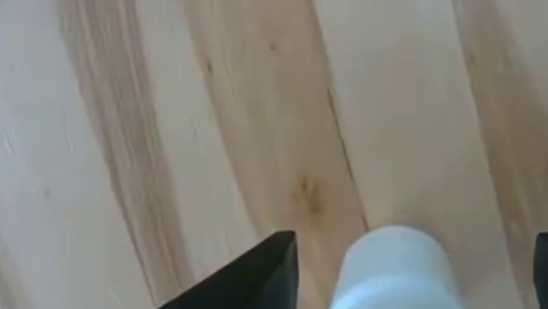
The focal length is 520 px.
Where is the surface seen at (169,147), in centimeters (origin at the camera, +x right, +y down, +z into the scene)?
(-3.2, -0.2, 17.5)

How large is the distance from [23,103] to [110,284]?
64 mm

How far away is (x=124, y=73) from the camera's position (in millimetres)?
176

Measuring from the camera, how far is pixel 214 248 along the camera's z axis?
6.86 inches

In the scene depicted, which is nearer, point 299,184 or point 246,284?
point 246,284

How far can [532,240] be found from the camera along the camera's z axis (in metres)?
0.153

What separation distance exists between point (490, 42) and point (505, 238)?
0.062 m

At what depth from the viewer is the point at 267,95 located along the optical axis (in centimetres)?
16.7

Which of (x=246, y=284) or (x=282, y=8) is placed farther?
(x=282, y=8)

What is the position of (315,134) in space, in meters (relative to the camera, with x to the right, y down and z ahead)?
(0.014, -0.006, 0.165)

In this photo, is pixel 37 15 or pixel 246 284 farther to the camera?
pixel 37 15

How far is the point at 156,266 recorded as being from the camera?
0.179 metres

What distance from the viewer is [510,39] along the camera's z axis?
150mm

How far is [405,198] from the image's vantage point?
0.160m

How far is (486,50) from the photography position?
15.2cm

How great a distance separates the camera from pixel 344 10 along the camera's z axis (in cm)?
16.0

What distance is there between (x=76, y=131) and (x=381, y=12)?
0.104 metres

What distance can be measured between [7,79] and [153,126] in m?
0.049

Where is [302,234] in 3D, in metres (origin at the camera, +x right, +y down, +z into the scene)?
(0.010, 0.025, 0.168)

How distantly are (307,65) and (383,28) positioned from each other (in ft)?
0.085

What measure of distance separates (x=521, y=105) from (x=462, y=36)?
0.028 metres
